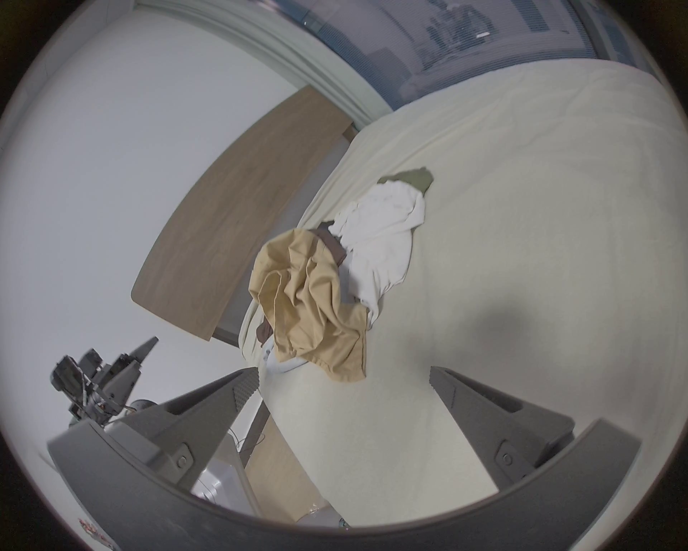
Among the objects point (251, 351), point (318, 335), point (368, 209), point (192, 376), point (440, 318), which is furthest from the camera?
point (192, 376)

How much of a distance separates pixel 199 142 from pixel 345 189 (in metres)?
0.76

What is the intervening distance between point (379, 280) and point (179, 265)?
77.9 centimetres

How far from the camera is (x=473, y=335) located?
17.7cm

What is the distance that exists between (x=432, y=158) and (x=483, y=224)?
254 mm

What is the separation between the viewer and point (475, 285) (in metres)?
0.20

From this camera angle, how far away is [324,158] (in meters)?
0.96

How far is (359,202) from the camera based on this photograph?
0.46m

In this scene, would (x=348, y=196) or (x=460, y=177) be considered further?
(x=348, y=196)

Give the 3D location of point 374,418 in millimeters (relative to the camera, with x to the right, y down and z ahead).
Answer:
(39, 184, 203)

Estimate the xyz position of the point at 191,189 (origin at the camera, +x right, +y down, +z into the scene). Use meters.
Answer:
(-0.639, -0.358, 0.591)

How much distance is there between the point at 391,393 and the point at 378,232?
0.833 feet

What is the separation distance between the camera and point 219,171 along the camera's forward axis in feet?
2.10

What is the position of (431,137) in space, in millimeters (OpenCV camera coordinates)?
(240, -383, 410)

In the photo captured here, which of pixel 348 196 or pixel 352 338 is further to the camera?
pixel 348 196

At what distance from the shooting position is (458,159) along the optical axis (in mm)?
312

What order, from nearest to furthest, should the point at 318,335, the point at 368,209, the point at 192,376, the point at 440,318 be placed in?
the point at 440,318
the point at 318,335
the point at 368,209
the point at 192,376

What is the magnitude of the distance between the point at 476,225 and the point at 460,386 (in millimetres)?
251

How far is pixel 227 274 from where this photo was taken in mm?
704

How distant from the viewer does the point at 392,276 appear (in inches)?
11.47

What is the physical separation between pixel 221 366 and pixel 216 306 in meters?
0.31

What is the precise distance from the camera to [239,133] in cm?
71.7

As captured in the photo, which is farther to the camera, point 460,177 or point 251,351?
point 251,351
